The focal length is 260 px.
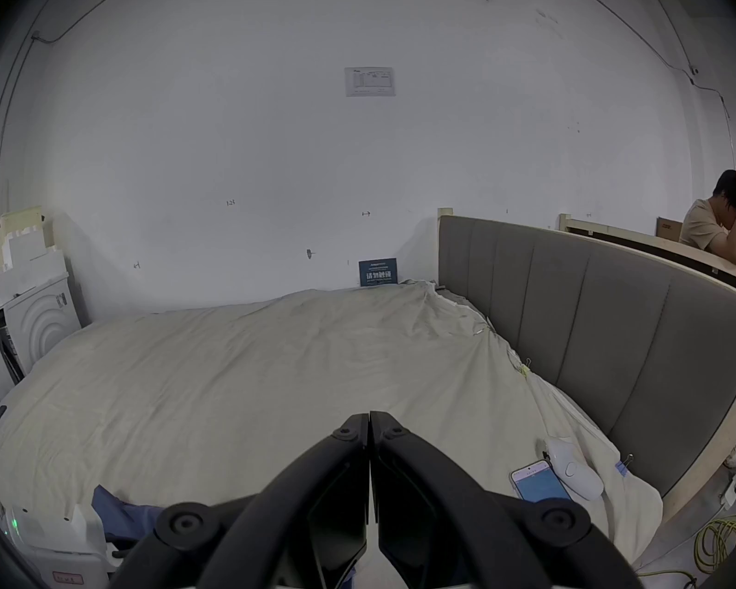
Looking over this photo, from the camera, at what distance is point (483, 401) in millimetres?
430

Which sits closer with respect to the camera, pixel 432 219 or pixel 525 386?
pixel 525 386

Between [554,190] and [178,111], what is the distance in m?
2.042

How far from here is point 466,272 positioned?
2.756ft

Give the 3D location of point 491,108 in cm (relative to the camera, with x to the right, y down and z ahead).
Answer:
(61.8, -95.3, 101.6)

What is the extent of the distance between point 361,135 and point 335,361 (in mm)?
954

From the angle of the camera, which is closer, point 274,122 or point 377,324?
point 377,324

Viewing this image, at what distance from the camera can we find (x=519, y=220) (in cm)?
122.6

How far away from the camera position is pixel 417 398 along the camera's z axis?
0.469 metres

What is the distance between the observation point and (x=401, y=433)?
83 millimetres

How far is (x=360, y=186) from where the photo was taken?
1.097 metres

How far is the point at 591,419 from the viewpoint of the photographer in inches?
11.33

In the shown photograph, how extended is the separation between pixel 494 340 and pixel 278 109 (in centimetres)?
122.0

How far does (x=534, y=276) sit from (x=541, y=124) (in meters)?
1.241

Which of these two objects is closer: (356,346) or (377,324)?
(356,346)

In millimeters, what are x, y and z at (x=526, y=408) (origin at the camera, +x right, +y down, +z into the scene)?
(290, 208, 392)

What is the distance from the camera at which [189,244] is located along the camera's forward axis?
1.066m

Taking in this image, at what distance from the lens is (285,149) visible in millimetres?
1003

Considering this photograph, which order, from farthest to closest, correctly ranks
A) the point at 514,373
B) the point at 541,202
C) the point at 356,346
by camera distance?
1. the point at 541,202
2. the point at 356,346
3. the point at 514,373

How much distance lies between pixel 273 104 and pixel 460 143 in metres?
0.882

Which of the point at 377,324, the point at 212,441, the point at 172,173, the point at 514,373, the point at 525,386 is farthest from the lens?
the point at 172,173

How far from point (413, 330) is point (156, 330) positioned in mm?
1025

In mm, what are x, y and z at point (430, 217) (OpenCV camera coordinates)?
(289, -365, 1174)
